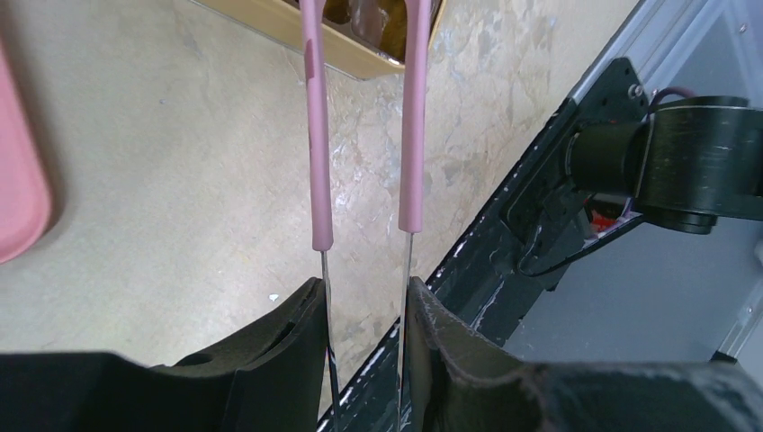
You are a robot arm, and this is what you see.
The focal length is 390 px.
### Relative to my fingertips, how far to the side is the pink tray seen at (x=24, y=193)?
left by 17.8 centimetres

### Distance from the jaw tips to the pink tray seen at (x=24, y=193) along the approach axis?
6.0 centimetres

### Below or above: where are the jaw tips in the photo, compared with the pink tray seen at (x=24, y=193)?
below

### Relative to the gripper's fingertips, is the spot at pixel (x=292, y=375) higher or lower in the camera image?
lower

